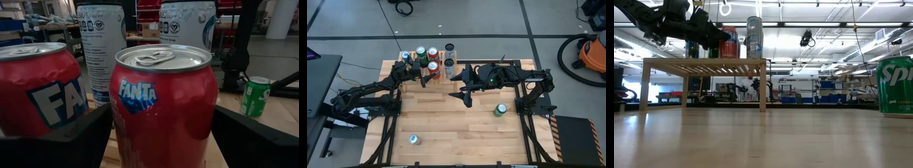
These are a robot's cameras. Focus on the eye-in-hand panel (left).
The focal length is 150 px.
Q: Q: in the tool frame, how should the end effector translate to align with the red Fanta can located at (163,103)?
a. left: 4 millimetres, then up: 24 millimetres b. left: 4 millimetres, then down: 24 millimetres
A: a
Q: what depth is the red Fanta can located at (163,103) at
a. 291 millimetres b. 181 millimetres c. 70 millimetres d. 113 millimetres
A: c
